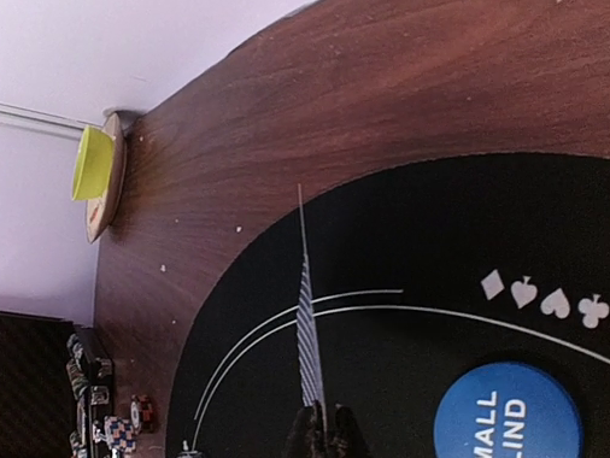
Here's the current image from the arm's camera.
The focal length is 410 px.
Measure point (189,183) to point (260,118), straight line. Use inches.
4 in
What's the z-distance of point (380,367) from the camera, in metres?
0.14 m
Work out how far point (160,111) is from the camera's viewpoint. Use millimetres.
432 mm
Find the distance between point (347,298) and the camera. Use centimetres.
16 cm
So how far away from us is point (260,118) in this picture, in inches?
10 in
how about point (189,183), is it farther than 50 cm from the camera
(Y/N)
N
